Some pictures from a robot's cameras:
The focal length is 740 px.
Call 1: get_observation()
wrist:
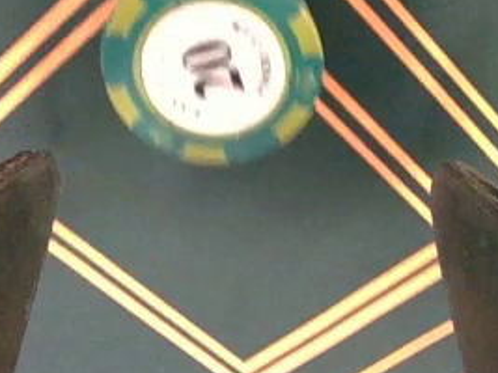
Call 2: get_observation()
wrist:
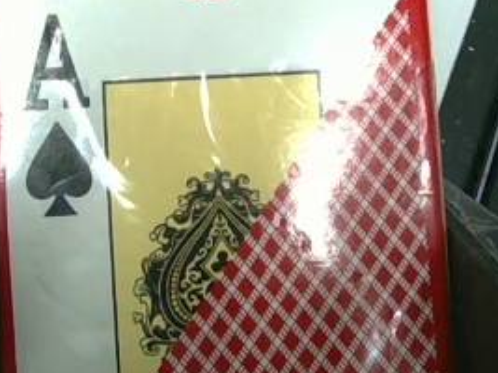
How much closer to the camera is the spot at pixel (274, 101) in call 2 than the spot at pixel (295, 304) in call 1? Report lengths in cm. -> 8.2 centimetres
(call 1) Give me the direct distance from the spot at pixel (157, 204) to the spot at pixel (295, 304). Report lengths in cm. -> 4.5 centimetres
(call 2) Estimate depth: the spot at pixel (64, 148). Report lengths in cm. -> 10.3 centimetres
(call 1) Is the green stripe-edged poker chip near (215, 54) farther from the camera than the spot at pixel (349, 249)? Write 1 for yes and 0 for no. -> 0
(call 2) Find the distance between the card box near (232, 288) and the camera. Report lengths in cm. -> 10.5 centimetres
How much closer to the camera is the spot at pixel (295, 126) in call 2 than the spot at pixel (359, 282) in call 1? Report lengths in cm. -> 7.8 centimetres
